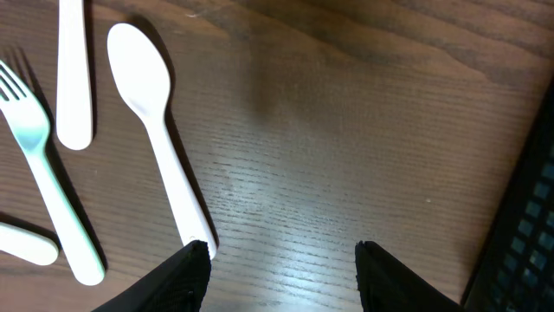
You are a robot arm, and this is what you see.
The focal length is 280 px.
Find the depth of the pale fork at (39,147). about 18.0 cm
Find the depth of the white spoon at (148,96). about 17.1 cm
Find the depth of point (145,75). about 16.8 cm
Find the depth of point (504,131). about 18.1 cm
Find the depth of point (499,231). about 19.2 cm
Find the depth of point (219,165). about 18.9 cm
